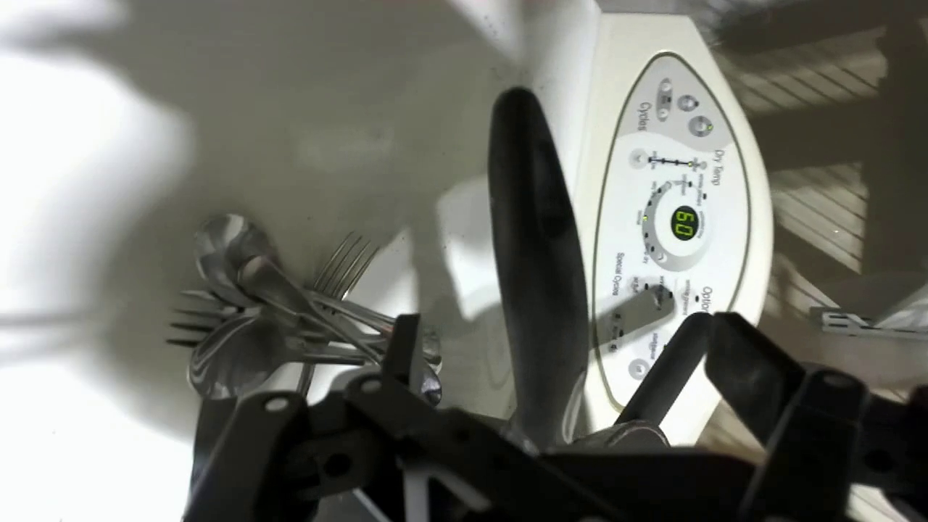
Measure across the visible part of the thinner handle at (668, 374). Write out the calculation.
Physical span ≈ 2.7 cm
Edges: (653, 364), (685, 385)
Apparent span = √((685 − 653)² + (385 − 364)²) = 38 px
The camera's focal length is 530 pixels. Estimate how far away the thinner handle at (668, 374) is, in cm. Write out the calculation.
Distance from the camera = focal length × physical span ÷ apparent span = 530 × 2.7 ÷ 38 = 37.7 cm
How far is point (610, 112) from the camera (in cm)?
53.1
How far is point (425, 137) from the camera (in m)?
0.350
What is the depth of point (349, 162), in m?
0.299
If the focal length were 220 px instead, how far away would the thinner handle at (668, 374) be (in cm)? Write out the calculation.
Distance from the camera = focal length × physical span ÷ apparent span = 220 × 2.7 ÷ 38 = 15.6 cm
